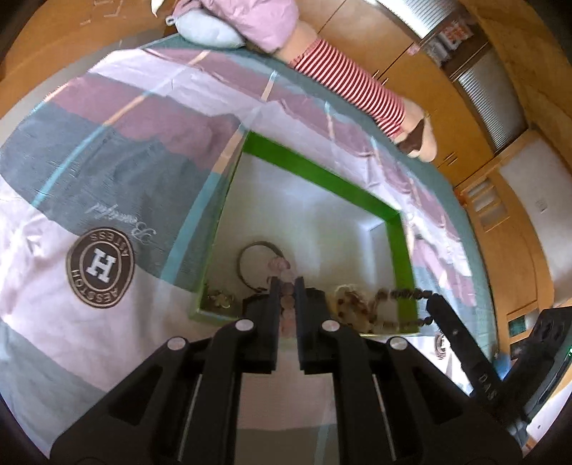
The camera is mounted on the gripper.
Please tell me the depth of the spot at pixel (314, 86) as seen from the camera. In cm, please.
I'd estimate 67.2 cm.
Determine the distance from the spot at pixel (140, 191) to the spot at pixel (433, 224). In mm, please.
roughly 785 mm
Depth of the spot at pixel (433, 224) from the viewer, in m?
0.627 m, roughly.
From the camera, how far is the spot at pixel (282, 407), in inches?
Depth: 6.9 in.
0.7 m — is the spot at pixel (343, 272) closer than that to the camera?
yes
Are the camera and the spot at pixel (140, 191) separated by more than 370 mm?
no
